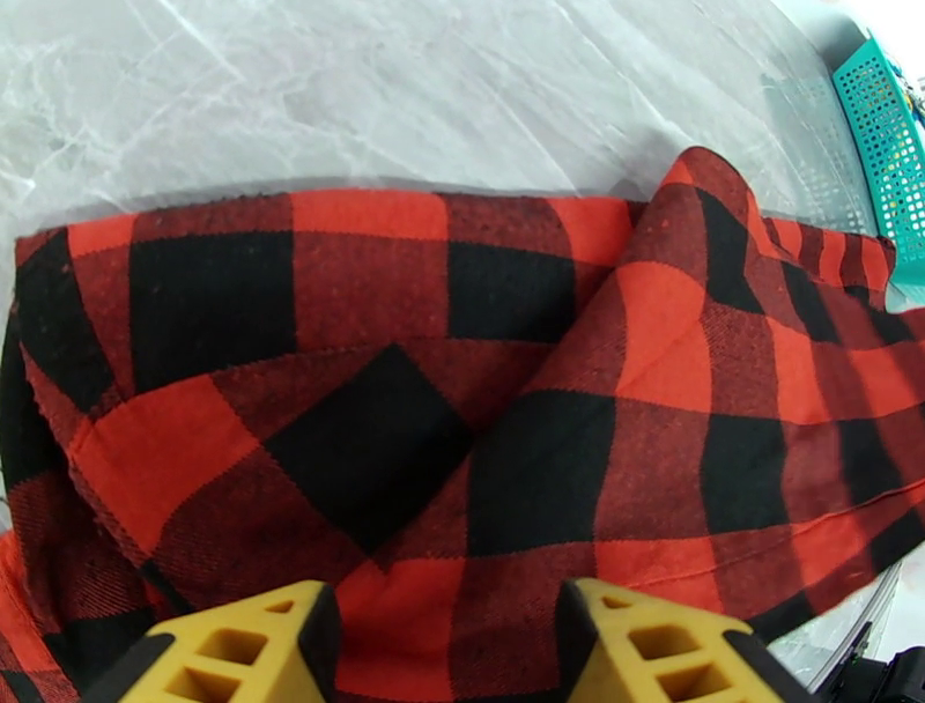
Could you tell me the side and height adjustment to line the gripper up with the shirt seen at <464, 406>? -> Correction is 0.001 meters to the right and 0.020 meters up.
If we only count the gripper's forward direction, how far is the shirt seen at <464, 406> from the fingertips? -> Approx. 0.042 meters.
